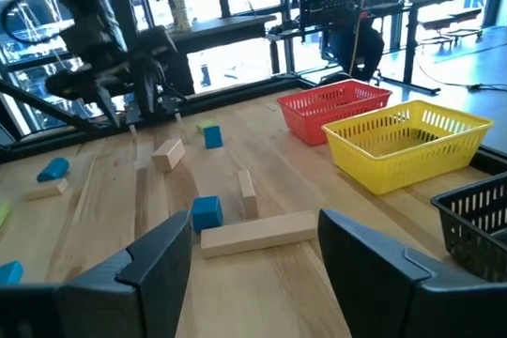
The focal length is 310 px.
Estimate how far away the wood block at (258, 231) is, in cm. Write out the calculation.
True size ~ 3.0 cm
Edges: (256, 220), (261, 248)
Size in the image = sqrt((261 - 256)**2 + (248 - 220)**2) = 28 px
Depth = focal length * true size / size in the image = 310 * 3.0 / 28 = 33.2 cm
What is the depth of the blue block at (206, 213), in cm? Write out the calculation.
True size ~ 3.4 cm
Edges: (204, 197), (209, 227)
Size in the image = sqrt((209 - 204)**2 + (227 - 197)**2) = 30 px
Depth = focal length * true size / size in the image = 310 * 3.4 / 30 = 35.1 cm
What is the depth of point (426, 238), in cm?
28.2
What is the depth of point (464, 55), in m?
3.622
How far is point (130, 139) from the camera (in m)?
0.659
